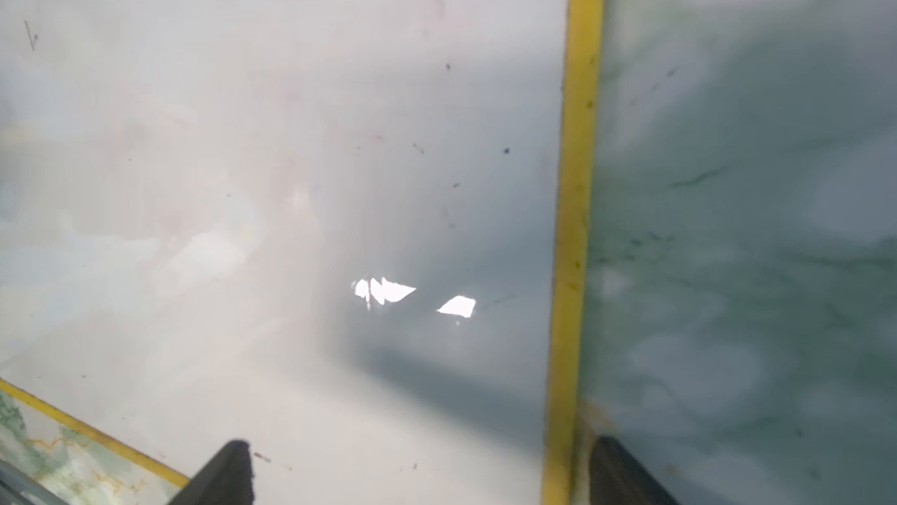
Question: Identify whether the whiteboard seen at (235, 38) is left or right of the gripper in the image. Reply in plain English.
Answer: Easy: left.

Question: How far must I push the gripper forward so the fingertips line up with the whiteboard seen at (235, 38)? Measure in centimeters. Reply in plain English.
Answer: Around 6.3 cm to go.

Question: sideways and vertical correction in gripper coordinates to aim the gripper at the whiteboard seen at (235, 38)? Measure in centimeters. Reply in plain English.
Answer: Go 4.7 cm left and 7.6 cm up.

